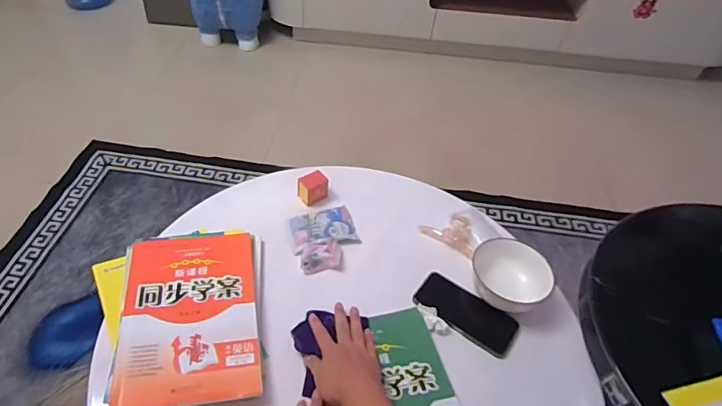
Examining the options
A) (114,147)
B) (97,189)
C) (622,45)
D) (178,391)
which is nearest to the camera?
(178,391)

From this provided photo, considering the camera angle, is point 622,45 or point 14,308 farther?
point 622,45

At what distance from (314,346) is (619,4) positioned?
2.02 m

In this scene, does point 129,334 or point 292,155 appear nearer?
point 129,334

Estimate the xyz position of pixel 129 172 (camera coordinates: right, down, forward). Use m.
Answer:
(-0.816, -0.106, 1.559)

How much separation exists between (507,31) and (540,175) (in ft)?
3.02

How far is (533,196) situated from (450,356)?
931 millimetres

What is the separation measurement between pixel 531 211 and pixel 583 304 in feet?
2.67

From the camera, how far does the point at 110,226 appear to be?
1355mm

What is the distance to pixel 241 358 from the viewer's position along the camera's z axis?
690 mm

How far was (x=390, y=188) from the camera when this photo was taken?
103.8 centimetres

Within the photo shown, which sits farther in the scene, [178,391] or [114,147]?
[114,147]

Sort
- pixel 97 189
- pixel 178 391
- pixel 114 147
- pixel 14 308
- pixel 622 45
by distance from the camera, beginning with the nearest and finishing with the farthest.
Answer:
pixel 178 391, pixel 14 308, pixel 97 189, pixel 114 147, pixel 622 45

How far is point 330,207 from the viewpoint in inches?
37.53

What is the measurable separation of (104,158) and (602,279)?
1535mm

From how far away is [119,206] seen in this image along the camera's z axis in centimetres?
142.8

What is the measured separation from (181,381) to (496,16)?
204.0 cm

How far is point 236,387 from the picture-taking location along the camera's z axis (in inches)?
26.22

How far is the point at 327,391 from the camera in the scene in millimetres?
642

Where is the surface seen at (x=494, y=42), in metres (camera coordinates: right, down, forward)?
(0.620, -0.755, 2.223)

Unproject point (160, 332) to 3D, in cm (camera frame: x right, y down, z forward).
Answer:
(-30.9, 19.9, 69.9)

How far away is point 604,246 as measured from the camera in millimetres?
854

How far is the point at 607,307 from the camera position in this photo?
788 mm
